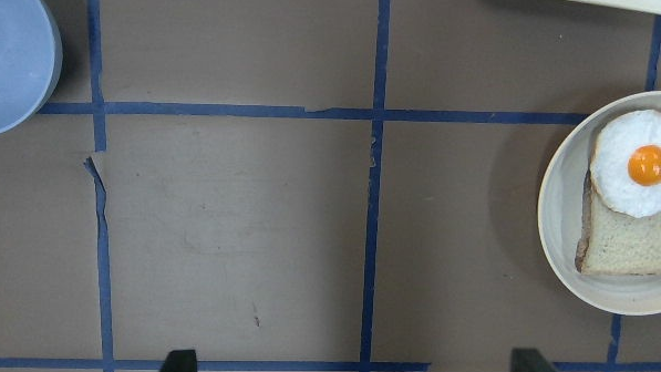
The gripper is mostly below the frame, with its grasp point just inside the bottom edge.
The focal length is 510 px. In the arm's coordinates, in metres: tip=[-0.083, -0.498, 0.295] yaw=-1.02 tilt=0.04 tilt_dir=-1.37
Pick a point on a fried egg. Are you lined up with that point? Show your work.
Fried egg: at (625, 167)
Where the gripper would land: (312, 199)
Gap right in the picture ≈ 0.265 m
Gap up in the picture ≈ 0.025 m
Picture right, in the arm's axes = (cos(yaw), sin(yaw)) = (cos(-1.02), sin(-1.02)) = (0.523, -0.852)
Picture up, in the arm's axes = (-sin(yaw), cos(yaw)) = (0.852, 0.523)
Move = gap right * picture right + gap up * picture up = 0.265 * (0.523, -0.852) + 0.025 * (0.852, 0.523) = (0.160, -0.213) m
New position = tip + move = (-0.083, -0.498) + (0.160, -0.213) = (0.077, -0.711) m
Distance to move = sqrt(0.160^2 + (-0.213)^2) = 0.266 m
Lined up (within 0.02 m)? 0.266 >= 0.02, so no
